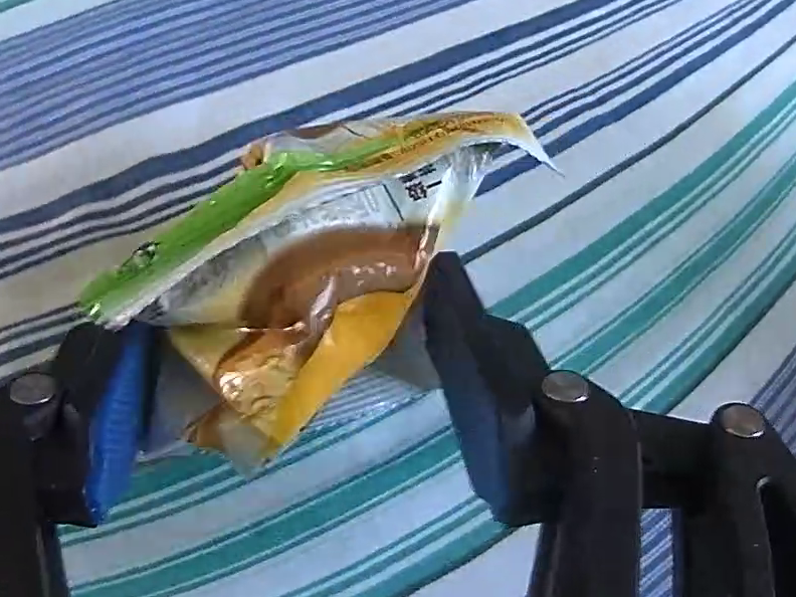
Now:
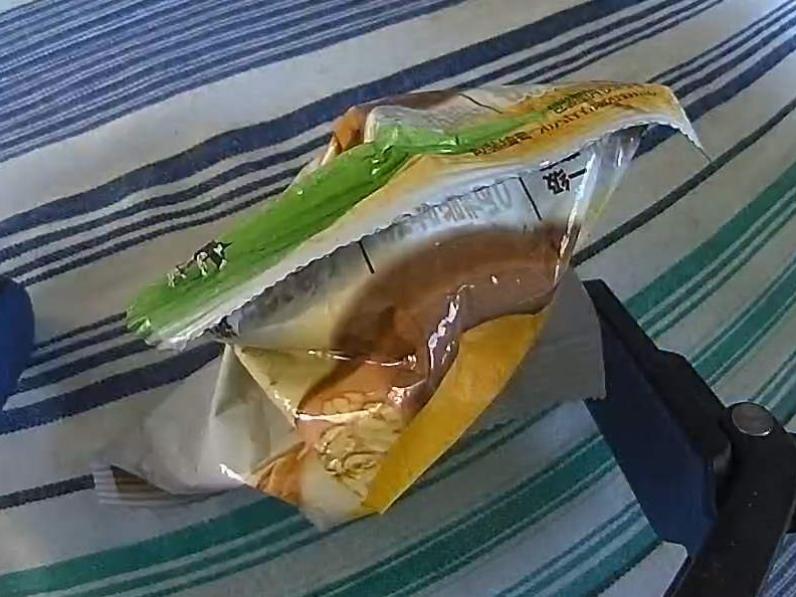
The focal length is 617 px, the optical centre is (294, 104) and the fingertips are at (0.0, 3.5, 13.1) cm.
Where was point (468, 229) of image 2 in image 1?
[342, 227]
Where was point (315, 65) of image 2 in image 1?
[231, 99]
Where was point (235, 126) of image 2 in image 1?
[161, 152]
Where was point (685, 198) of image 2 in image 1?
[568, 209]
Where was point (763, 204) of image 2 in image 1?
[648, 214]
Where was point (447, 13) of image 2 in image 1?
[352, 50]
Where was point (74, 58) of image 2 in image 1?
[30, 94]
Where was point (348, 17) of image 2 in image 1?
[263, 56]
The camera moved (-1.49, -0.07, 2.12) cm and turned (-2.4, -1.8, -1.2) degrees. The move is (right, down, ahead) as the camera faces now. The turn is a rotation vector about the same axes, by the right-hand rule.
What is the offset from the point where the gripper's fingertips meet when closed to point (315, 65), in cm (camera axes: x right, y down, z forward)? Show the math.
Match in image 1: (231, 99)
Lens distortion: small
Corrected for the turn = (231, 99) rotated by (2.4, 1.8, 1.2) degrees = (251, 72)
Shift in x = 251 - 315 = -64 px
Pixels from centre = 251 - 294 = -43 px
Depth = (focal length * move right - pixels from centre * move ahead) / shift = (617 * (-1.49) - (-43) * 2.12) / (-64) = (-919.33 - (-91.16)) / (-64) = -828.17 / (-64) = 12.9 cm
Right of the camera = (x - centre x) * depth / focal length = (315 - 294) * 12.9 / 617 = 0.4 cm
Down from the camera = (y - centre y) * depth / focal length = (65 - 104) * 12.9 / 617 = -0.8 cm
From the fingertips = (right, down, depth) - fingertips = (0.4, -0.8, 12.9) - (0.0, 3.5, 13.1) = (0.4, -4.3, -0.2) cm
Between the fingers? no
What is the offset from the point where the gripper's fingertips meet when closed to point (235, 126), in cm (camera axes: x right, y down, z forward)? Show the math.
Match in image 1: (161, 152)
Lens distortion: too large to triangulate
Estimated depth ~ 12.7 cm
Right of the camera = (x - centre x) * depth / focal length = (235 - 294) * 12.7 / 617 = -1.2 cm
Down from the camera = (y - centre y) * depth / focal length = (126 - 104) * 12.7 / 617 = 0.5 cm
From the fingertips = (right, down, depth) - fingertips = (-1.2, 0.5, 12.7) - (0.0, 3.5, 13.1) = (-1.2, -3.0, -0.4) cm
Between the fingers? no
